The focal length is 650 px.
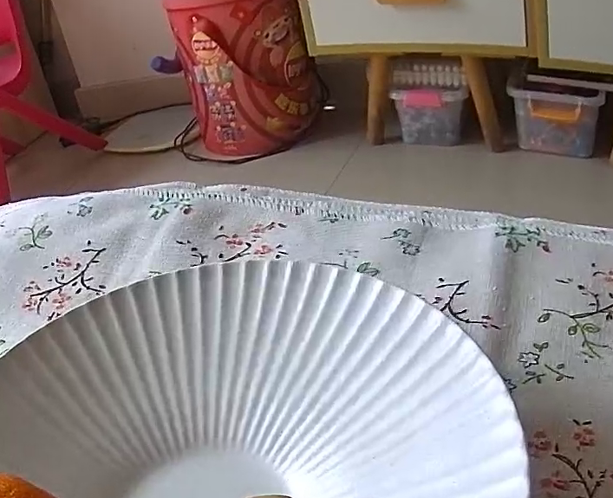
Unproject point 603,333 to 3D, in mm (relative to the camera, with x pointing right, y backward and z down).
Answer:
(131, -261, 31)

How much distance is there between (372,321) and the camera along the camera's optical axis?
0.765ft

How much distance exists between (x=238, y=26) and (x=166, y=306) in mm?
975

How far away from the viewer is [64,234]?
14.65 inches

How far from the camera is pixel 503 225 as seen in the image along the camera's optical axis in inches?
12.99

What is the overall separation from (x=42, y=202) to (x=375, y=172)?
0.780 metres

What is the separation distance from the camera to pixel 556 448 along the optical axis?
0.214m

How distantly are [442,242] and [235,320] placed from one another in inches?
4.86

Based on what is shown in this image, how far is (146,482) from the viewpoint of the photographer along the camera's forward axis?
0.721ft

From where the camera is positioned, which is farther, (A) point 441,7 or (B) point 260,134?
(B) point 260,134

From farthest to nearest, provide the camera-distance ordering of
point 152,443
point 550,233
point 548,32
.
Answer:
point 548,32 > point 550,233 > point 152,443

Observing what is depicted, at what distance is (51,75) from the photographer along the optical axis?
5.481 feet

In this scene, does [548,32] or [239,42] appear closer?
[548,32]

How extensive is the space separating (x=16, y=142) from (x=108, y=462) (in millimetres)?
1448

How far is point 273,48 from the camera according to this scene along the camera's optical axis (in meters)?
1.171

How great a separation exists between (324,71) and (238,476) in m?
1.151

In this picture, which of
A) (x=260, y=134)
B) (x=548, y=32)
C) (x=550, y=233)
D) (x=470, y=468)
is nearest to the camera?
(x=470, y=468)

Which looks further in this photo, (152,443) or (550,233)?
(550,233)

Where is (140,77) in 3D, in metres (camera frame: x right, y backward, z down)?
(-0.410, -1.575, -0.451)

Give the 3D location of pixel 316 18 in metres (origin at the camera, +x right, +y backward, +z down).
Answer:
(0.022, -1.069, -0.402)

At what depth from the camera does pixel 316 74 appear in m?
1.262

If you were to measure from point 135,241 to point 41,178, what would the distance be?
115.5 cm

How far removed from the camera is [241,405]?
0.773 feet
